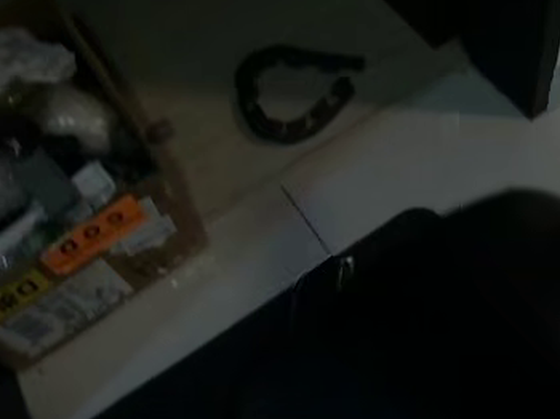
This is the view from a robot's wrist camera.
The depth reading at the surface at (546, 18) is 69.9 cm.
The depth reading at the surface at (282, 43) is 101.1 cm.
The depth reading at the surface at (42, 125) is 80.8 cm.
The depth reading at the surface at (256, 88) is 97.9 cm.
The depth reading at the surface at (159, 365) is 80.6 cm.
